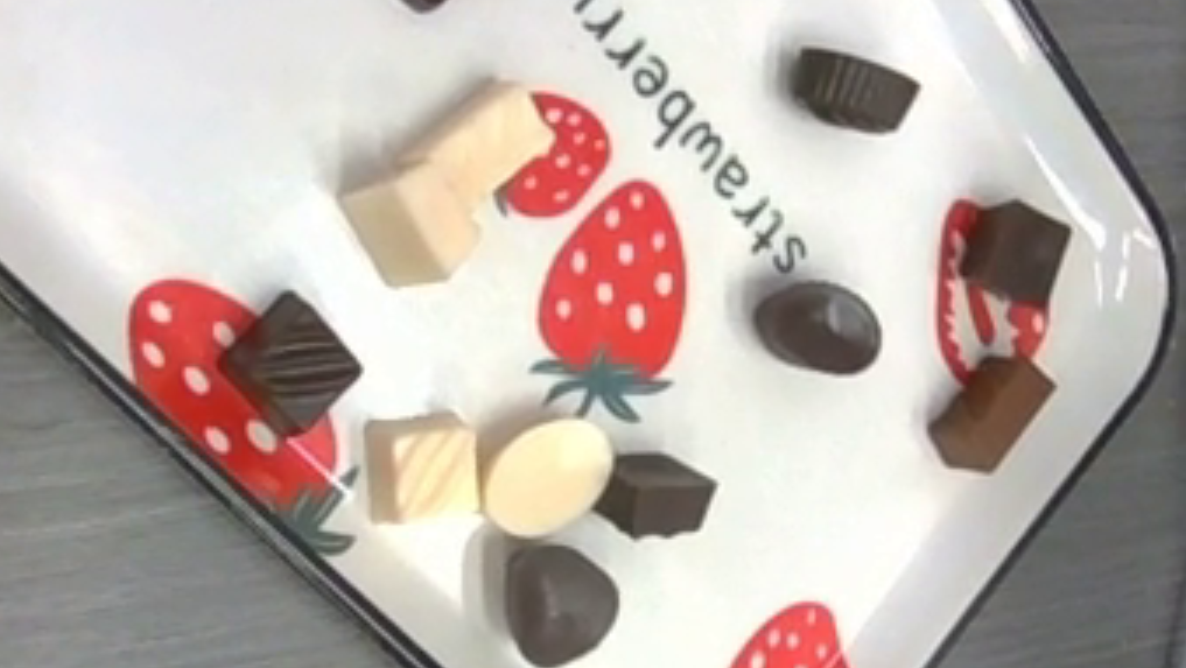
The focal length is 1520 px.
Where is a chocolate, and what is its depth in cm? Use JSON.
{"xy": [813, 320], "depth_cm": 41.9}
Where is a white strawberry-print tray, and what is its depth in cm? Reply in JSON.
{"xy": [134, 57], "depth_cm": 34.8}
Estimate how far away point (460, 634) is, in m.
0.407
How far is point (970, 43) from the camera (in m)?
0.444
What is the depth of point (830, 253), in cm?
44.1
